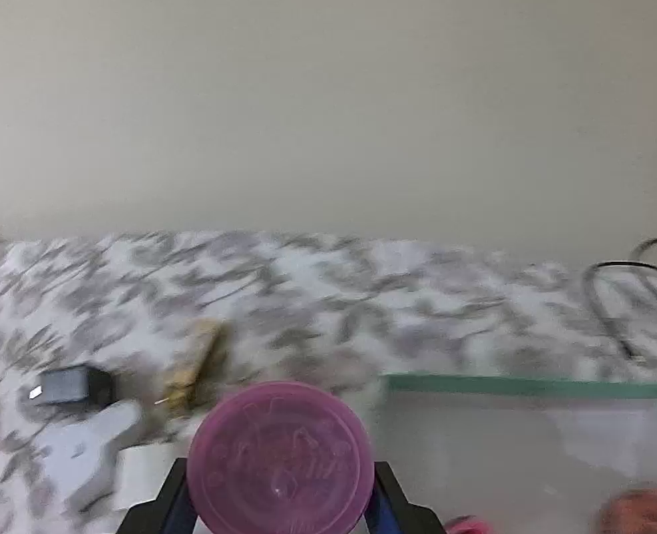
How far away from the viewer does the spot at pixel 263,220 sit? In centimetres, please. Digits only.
45.6
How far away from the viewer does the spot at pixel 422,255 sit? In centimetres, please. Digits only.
37.8
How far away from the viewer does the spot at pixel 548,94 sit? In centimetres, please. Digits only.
32.2
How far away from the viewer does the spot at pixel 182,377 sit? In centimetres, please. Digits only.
25.5
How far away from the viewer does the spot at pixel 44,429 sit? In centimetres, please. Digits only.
24.0
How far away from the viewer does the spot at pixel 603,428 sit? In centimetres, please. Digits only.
22.4
